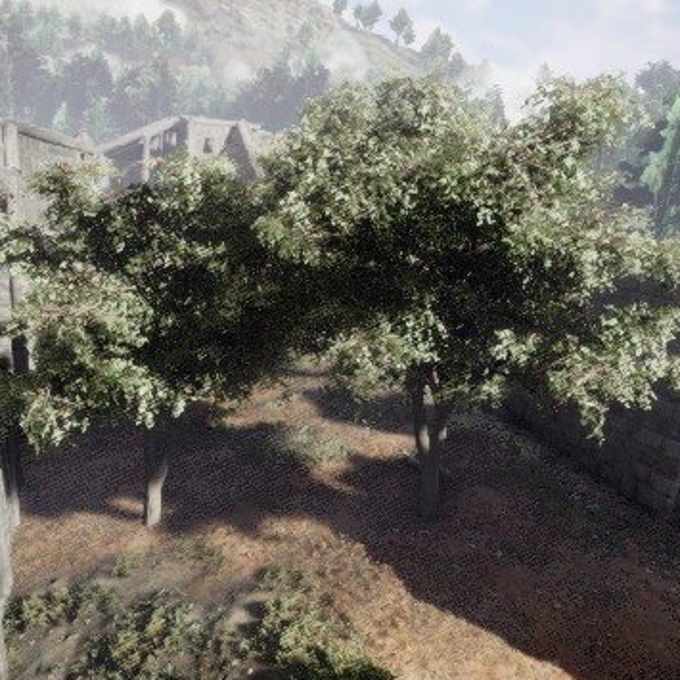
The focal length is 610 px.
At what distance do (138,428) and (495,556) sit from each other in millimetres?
11623

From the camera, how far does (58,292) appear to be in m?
9.44

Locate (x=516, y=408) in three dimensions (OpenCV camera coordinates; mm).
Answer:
(5005, 1994, 17540)

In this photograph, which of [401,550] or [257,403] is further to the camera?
[257,403]

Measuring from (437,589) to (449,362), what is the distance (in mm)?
3900

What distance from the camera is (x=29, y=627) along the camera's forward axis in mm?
10743

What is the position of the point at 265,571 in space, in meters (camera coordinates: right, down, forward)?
(-1.39, 4.30, 11.20)

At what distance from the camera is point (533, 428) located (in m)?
17.0

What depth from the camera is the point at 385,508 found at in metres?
13.0

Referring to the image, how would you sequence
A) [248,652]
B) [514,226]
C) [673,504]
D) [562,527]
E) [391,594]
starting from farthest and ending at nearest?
1. [673,504]
2. [562,527]
3. [391,594]
4. [248,652]
5. [514,226]

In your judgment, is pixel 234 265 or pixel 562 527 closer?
pixel 234 265

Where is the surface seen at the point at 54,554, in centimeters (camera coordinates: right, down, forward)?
(-600, 452, 1265)

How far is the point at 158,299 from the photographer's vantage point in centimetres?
1155

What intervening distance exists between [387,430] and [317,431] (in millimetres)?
1994

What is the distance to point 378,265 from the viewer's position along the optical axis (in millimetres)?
10021

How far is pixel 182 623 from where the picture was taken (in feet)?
33.7

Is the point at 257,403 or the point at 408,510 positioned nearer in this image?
the point at 408,510

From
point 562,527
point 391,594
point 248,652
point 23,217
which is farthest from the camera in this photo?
point 23,217

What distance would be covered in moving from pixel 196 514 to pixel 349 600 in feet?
14.7

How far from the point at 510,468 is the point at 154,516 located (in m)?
8.32

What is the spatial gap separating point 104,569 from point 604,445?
1168 centimetres

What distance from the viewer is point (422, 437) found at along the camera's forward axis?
12575 millimetres

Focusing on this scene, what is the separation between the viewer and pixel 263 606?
10.3 metres
